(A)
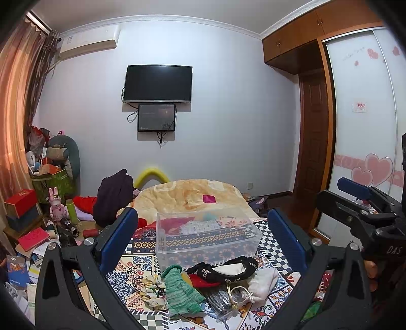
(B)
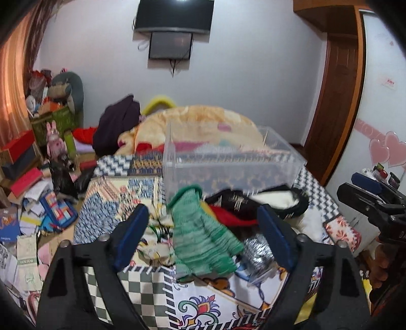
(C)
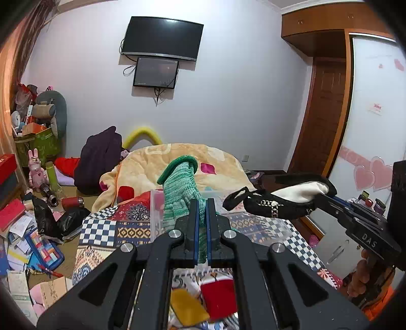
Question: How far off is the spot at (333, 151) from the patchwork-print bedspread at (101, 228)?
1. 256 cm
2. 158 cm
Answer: 2.

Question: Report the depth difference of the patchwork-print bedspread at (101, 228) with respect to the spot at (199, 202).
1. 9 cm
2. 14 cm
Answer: 2.

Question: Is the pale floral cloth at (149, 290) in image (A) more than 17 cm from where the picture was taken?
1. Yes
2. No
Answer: 1.

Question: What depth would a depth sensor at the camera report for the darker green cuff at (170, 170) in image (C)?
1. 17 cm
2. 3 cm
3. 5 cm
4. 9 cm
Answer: 1.

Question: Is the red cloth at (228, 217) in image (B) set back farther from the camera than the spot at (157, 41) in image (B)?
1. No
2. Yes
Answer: 1.

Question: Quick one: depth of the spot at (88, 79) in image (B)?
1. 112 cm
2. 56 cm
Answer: 1.

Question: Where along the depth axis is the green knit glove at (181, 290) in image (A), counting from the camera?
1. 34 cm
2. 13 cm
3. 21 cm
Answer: 3.

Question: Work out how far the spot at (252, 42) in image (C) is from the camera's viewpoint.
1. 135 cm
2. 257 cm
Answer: 1.

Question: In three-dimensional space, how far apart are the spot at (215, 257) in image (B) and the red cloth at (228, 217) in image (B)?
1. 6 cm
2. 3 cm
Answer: 1.

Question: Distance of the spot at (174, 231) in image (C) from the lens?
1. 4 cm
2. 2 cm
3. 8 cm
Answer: 3.

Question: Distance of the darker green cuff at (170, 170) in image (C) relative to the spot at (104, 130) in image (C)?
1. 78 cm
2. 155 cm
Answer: 2.

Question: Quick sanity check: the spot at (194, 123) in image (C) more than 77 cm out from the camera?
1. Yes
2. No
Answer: 1.

